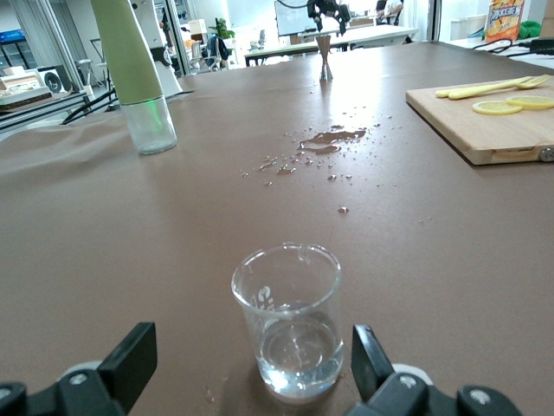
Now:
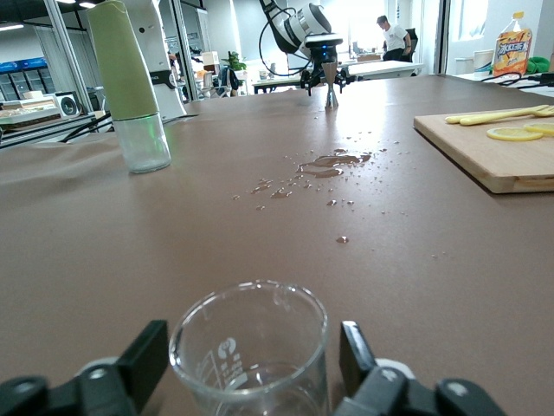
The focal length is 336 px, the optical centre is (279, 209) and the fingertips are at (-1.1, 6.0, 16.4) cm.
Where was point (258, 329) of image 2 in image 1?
[286, 279]
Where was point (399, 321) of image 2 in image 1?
[391, 273]
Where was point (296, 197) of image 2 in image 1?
[299, 173]
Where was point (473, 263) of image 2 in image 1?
[453, 226]
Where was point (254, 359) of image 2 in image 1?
[283, 301]
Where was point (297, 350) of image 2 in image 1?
[316, 292]
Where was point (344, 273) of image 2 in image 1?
[346, 238]
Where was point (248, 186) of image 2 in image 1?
[254, 164]
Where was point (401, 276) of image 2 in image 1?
[393, 238]
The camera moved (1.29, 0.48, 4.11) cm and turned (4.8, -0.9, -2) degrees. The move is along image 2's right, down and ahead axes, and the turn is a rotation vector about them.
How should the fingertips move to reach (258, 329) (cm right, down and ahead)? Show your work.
Same point in image 1: (286, 279)
Lens distortion: small
Corrected for the turn = (286, 279) rotated by (-4.8, 0.9, 2) degrees = (288, 309)
Disparity in x = 288 − 258 = 30 px
Pixels from centre = 288 − 279 = 9 px
Depth = (focal length × move right − pixels from centre × move ahead) ÷ disparity = (336 × 1.29 − 9 × 4.11) ÷ 30 = (433.44 − 36.99) ÷ 30 = 396.45 ÷ 30 = 13.2 cm
Right of the camera = (x − centre x) × depth ÷ focal length = (258 − 279) × 13.2 ÷ 336 = -0.8 cm
Down from the camera = (y − centre y) × depth ÷ focal length = (329 − 209) × 13.2 ÷ 336 = 4.7 cm
From the fingertips = (right, down, depth) − fingertips = (-0.8, 4.7, 13.2) − (-1.1, 6.0, 16.4) = (0.3, -1.3, -3.2) cm
Between the fingers? maybe
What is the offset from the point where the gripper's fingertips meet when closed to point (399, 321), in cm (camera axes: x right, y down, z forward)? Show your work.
Same point in image 1: (391, 273)
Lens distortion: small
Corrected for the turn = (391, 273) rotated by (-4.8, 0.9, 2) degrees = (396, 307)
Disparity in y = 307 − 321 = -14 px
Pixels from centre = 307 − 209 = 98 px
Depth = (focal length × move down − pixels from centre × move ahead) ÷ disparity = (336 × 0.48 − 98 × 4.11) ÷ (-14) = (161.28 − 402.78) ÷ (-14) = -241.5 ÷ (-14) = 17.2 cm
Right of the camera = (x − centre x) × depth ÷ focal length = (399 − 279) × 17.2 ÷ 336 = 6.1 cm
Down from the camera = (y − centre y) × depth ÷ focal length = (321 − 209) × 17.2 ÷ 336 = 5.7 cm
From the fingertips = (right, down, depth) − fingertips = (6.1, 5.7, 17.2) − (-1.1, 6.0, 16.4) = (7.2, -0.3, 0.8) cm
Between the fingers? no
